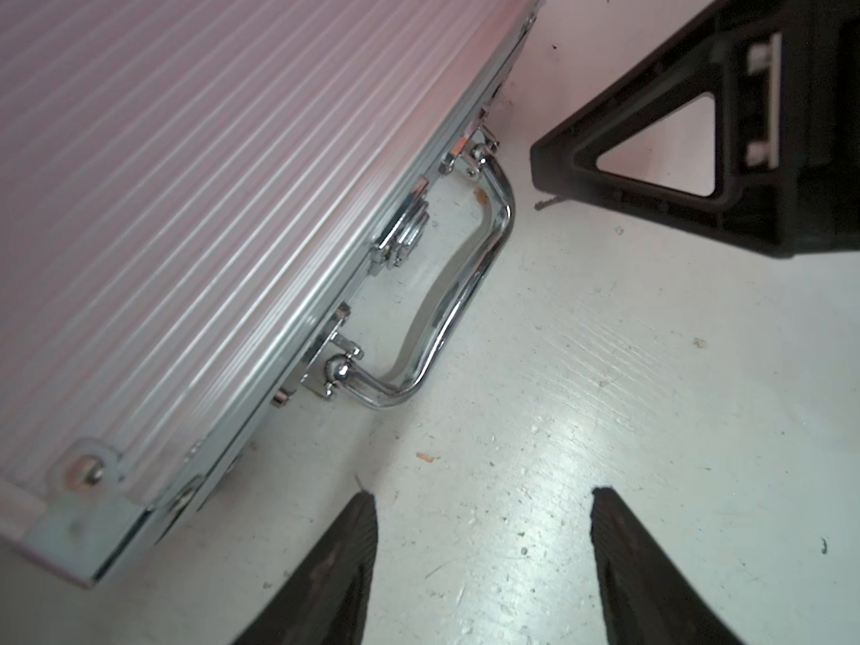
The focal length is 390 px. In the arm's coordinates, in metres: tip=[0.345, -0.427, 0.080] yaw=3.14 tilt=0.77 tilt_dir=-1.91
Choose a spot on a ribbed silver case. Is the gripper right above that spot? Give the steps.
Ribbed silver case: pixel (190, 122)
Going straight down, the gripper lands at: (429, 473)
Gap right in the picture ≈ -0.074 m
Gap up in the picture ≈ 0.089 m
Picture right, in the arm's axes = (cos(yaw), sin(yaw)) = (cos(3.14), sin(3.14)) = (-1.000, 0.002)
Picture up, in the arm's axes = (-sin(yaw), cos(yaw)) = (-0.002, -1.000)
Move = gap right * picture right + gap up * picture up = -0.074 * (-1.000, 0.002) + 0.089 * (-0.002, -1.000) = (0.074, -0.089) m
New position = tip + move = (0.345, -0.427) + (0.074, -0.089) = (0.419, -0.516) m
Distance to move = sqrt(0.074^2 + (-0.089)^2) = 0.116 m
Lined up (within 0.02 m)? 0.116 >= 0.02, so no
